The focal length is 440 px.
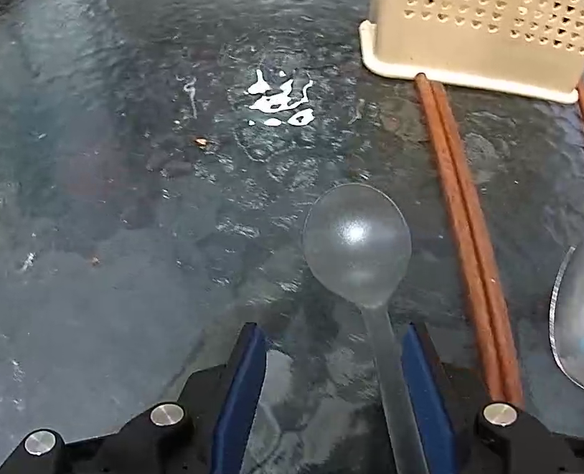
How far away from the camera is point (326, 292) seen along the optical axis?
146mm

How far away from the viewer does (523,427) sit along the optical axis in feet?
0.23

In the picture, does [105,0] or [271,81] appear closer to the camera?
[271,81]

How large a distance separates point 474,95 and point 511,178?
61 millimetres

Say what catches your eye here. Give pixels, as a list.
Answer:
- glass table [65, 110]
- clear plastic spoon [359, 246]

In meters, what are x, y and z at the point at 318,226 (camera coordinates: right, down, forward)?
(0.010, -0.004, 0.160)

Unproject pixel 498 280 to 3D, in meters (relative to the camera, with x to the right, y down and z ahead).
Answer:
(0.073, 0.016, 0.143)

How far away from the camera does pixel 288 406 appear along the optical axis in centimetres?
12.3

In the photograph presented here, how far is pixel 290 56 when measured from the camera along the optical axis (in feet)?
0.75

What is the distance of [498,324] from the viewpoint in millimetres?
133

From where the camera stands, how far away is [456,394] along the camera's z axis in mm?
84

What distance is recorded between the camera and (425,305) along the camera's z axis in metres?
0.14

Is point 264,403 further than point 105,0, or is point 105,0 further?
point 105,0

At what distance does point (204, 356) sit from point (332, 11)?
0.24 meters

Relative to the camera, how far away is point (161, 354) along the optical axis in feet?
0.43

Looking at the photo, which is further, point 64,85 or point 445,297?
point 64,85

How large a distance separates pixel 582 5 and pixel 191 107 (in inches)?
8.04

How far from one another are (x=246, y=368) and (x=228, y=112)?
13.3 cm
